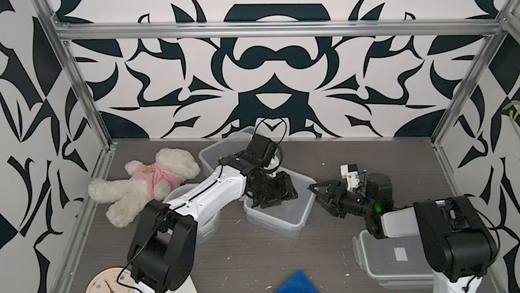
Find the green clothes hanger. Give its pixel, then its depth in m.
(513, 117), 0.886 m
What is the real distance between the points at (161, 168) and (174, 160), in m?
0.047
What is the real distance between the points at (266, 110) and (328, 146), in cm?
26.2
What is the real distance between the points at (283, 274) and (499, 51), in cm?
85.8
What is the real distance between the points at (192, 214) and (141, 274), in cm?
13.1
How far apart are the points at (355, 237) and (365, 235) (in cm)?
3.9
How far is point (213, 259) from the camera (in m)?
0.948
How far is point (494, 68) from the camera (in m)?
1.012
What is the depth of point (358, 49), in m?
1.018
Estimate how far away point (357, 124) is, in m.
1.242
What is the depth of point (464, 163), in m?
1.133
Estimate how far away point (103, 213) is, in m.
0.934
